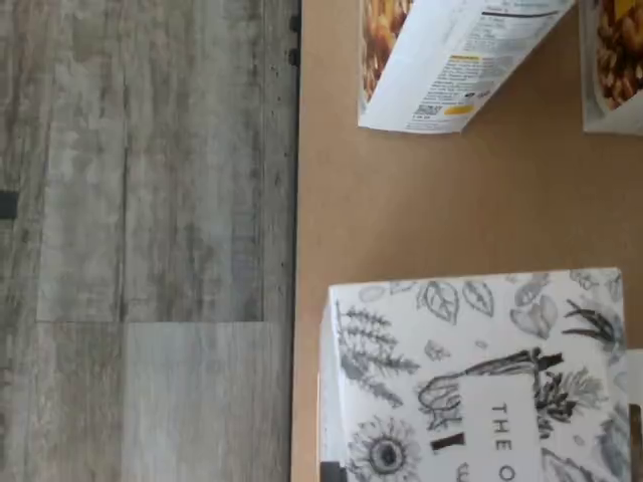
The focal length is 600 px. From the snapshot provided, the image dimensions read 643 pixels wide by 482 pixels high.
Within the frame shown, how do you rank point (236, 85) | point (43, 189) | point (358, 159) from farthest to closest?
point (236, 85)
point (43, 189)
point (358, 159)

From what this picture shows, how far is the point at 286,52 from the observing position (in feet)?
1.357

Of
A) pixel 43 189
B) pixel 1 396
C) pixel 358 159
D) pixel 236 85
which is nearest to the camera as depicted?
pixel 358 159

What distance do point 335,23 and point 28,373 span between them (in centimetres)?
27.0

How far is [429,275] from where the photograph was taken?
320 mm

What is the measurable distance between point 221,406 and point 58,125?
205 millimetres

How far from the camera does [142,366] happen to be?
368mm

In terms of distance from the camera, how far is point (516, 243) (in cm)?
32.8

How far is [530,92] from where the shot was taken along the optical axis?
343 mm

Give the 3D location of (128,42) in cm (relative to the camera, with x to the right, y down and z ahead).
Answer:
(-13.3, -13.8, 40.2)

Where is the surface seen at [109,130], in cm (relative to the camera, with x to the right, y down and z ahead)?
(-14.2, -7.8, 39.1)

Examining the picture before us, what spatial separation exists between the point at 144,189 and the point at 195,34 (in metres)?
0.111

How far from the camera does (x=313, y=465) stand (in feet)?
0.973

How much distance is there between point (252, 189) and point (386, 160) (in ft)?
0.344

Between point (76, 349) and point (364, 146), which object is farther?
point (76, 349)

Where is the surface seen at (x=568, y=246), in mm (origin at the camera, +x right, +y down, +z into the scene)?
(129, -3, 330)

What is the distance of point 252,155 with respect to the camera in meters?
0.399

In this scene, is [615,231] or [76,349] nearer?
[615,231]

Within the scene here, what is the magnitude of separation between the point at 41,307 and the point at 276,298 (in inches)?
5.54

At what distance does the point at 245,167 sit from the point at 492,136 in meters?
0.158

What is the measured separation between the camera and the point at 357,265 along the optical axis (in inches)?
12.51

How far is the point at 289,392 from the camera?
37.6 cm

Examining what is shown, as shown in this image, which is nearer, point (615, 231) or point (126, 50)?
point (615, 231)
